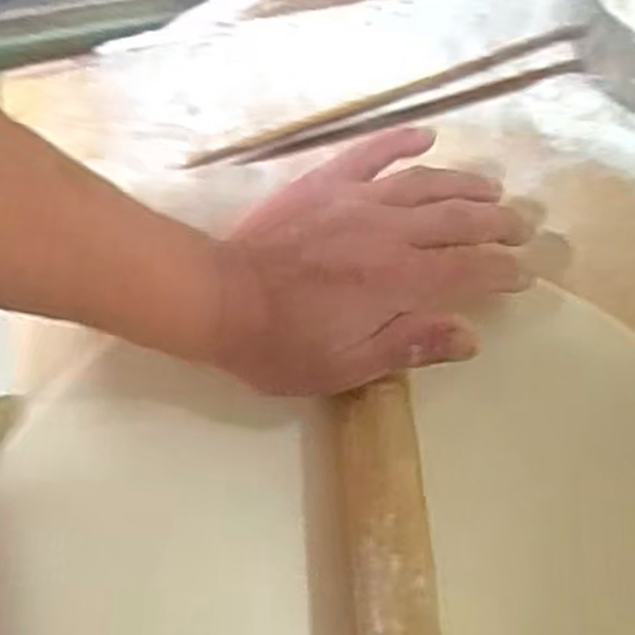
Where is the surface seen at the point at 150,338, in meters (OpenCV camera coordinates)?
(-0.070, 0.008, 0.380)

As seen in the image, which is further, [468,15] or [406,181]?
[468,15]

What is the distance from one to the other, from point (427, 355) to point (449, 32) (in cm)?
21.6

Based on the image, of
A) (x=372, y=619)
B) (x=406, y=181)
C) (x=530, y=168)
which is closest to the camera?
(x=372, y=619)

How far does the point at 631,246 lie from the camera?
1.516ft

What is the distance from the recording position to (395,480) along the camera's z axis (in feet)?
1.28

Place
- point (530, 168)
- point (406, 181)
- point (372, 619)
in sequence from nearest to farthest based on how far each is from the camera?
1. point (372, 619)
2. point (406, 181)
3. point (530, 168)

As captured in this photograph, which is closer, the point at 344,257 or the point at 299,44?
the point at 344,257

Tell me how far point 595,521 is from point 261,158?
0.817 feet

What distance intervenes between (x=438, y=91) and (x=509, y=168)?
5.9 centimetres

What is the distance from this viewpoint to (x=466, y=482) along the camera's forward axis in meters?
0.45

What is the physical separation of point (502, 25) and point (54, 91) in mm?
255

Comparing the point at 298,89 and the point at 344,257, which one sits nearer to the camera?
the point at 344,257

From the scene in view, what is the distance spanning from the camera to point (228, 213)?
480 millimetres

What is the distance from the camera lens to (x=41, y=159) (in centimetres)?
33.3

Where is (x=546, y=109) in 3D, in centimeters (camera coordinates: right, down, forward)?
(12.4, -11.3, 48.2)

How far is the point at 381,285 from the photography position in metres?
0.39

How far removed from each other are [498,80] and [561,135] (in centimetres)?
4.6

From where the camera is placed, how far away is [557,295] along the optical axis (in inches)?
17.70

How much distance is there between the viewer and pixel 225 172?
19.07 inches

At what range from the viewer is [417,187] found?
41.3 cm

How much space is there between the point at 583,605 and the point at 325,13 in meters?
0.34

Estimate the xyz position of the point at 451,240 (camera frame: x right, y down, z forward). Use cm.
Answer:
(6.1, -3.5, 40.7)
